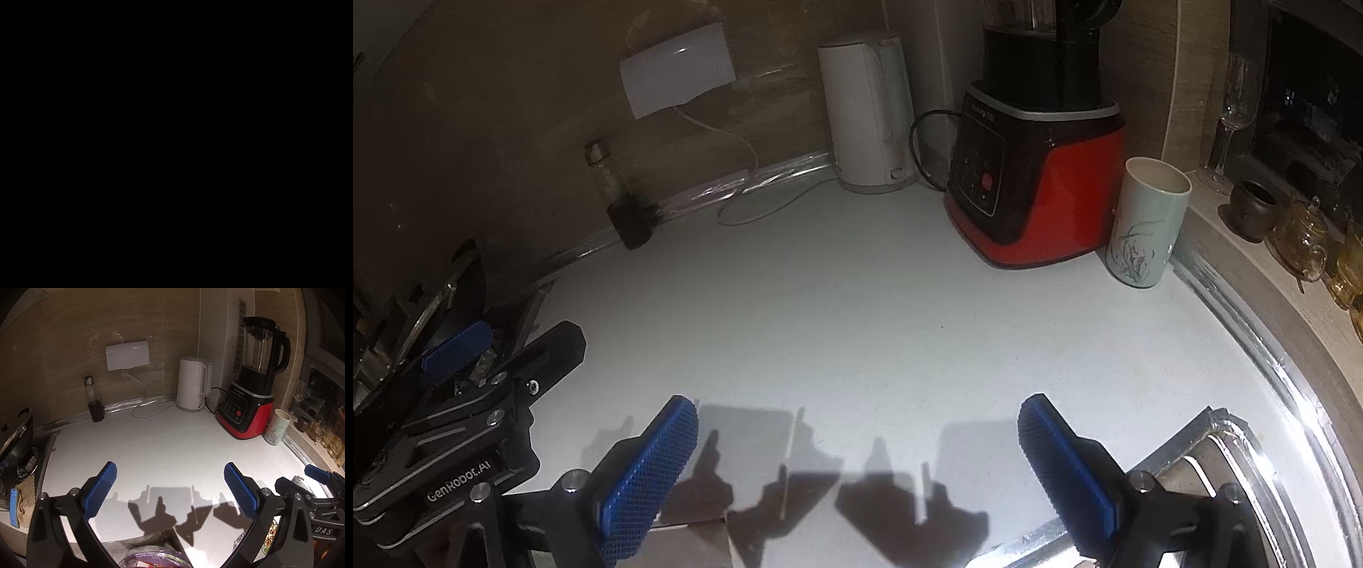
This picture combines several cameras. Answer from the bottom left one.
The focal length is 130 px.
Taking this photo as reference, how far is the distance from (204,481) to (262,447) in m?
0.302

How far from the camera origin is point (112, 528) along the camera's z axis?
230mm

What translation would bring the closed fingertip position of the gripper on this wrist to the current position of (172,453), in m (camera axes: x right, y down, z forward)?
(0.009, 0.048, 0.302)

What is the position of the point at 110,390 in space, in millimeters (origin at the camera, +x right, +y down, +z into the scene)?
(-288, -184, 580)

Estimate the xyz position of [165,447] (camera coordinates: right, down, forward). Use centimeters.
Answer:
(-1.5, 6.6, 45.4)

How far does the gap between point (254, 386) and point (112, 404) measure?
64.7cm

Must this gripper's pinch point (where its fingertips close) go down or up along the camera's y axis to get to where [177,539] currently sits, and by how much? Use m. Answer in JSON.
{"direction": "down", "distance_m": 0.217}

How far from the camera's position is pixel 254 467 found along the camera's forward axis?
1.221 feet

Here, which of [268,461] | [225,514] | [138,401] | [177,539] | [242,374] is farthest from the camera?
[138,401]

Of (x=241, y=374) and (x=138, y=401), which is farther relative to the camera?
(x=138, y=401)

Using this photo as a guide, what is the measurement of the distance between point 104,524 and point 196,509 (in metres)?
0.239

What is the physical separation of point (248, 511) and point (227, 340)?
1.948 feet

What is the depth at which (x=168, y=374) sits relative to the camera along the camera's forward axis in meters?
0.655

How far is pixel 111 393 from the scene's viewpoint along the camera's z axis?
1.940 feet

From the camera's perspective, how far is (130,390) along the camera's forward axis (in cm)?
62.3

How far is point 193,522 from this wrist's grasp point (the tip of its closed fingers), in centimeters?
23.4

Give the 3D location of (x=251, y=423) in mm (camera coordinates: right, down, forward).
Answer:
(302, -20, 428)

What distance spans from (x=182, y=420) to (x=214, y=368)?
0.953ft

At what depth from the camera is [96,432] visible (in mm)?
508

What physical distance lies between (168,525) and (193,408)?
1.675ft

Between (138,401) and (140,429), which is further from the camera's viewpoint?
(138,401)

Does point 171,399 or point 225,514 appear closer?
point 225,514

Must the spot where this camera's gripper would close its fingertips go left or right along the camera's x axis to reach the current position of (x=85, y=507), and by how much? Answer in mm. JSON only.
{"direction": "left", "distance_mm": 51}

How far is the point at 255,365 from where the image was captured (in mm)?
388

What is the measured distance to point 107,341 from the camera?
1.442 ft

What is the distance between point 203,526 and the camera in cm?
24.3

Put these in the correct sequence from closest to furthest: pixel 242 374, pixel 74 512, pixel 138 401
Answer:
pixel 74 512
pixel 242 374
pixel 138 401
